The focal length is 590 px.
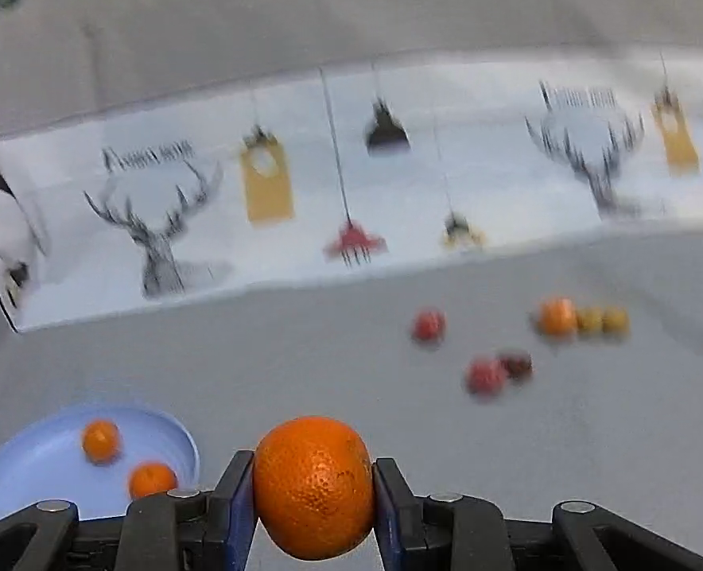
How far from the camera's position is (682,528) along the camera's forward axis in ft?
1.111

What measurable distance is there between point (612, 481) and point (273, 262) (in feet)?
1.644

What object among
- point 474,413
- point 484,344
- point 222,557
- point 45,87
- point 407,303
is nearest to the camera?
point 222,557

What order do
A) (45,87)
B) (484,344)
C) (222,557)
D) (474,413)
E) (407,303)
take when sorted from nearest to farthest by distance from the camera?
(222,557), (474,413), (484,344), (407,303), (45,87)

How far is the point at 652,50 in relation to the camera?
784 mm

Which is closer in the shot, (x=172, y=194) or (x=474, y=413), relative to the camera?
(x=474, y=413)

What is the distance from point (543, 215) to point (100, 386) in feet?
1.956

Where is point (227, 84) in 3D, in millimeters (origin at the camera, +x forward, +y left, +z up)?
(770, 166, 276)

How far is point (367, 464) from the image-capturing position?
12.6 cm

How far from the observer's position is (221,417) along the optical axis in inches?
20.02

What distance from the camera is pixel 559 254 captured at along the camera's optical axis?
70.4cm

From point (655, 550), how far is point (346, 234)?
717 mm

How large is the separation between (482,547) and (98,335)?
661 mm

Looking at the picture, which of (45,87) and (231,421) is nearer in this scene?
(231,421)

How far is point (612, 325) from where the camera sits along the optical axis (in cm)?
54.9

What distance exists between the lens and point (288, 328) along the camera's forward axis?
0.630 meters

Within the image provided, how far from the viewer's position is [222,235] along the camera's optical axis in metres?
0.778

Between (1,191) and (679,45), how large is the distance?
3.404ft

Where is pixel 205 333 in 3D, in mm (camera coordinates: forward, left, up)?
(639, 160, -52)

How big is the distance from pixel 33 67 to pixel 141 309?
1.319 feet

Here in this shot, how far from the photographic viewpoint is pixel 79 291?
2.427 ft

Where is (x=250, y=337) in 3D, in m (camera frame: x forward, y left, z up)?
(0.625, 0.107, -0.055)

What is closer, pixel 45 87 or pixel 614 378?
pixel 614 378
